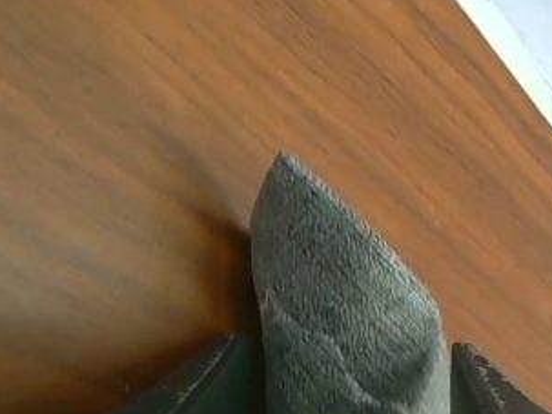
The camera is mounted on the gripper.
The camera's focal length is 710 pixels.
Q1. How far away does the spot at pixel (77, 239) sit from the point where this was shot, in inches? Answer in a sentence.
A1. I'd estimate 5.4 in.

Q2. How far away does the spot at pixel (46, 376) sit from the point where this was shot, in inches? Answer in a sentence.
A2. I'd estimate 5.1 in.

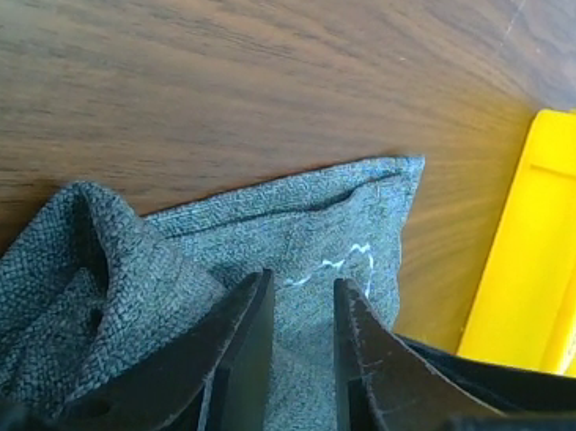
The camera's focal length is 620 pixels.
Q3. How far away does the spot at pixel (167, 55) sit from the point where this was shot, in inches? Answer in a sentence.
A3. I'd estimate 4.7 in.

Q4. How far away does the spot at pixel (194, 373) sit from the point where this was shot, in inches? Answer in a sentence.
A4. I'd estimate 3.5 in.

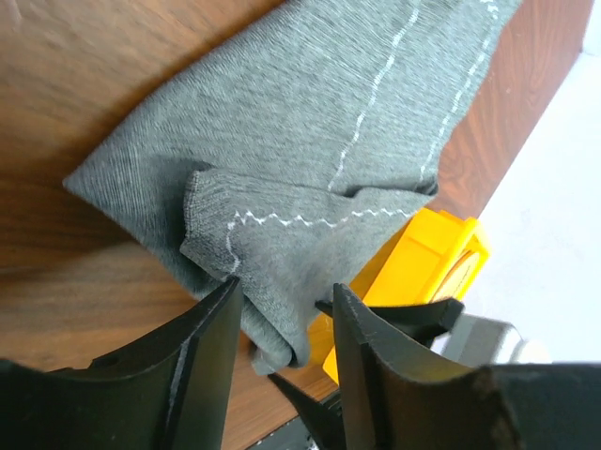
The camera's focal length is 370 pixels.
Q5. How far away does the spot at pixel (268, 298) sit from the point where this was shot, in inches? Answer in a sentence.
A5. I'd estimate 7.9 in.

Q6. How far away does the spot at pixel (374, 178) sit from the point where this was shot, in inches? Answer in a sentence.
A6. I'd estimate 10.7 in.

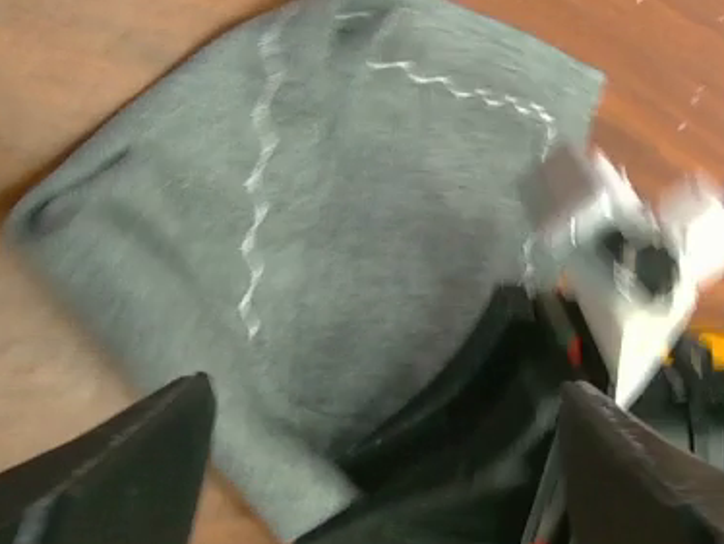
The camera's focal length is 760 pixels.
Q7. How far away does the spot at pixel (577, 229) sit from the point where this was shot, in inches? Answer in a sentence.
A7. I'd estimate 8.4 in.

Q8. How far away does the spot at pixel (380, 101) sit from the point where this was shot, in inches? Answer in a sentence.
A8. I'd estimate 11.5 in.

